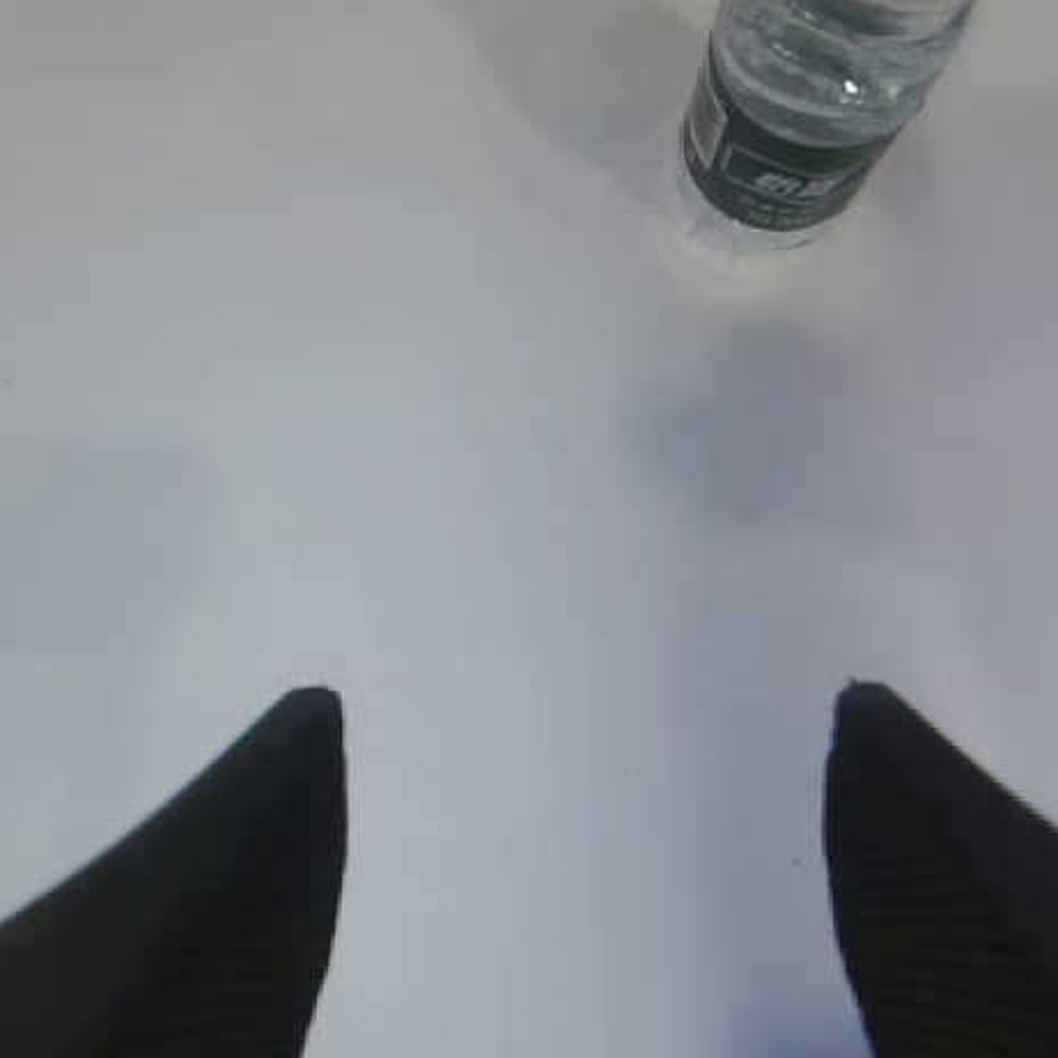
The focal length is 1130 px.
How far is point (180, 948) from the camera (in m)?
0.07
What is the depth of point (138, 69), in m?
0.36
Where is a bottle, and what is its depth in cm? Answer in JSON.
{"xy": [829, 47], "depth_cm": 25.2}
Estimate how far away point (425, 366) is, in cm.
34.4
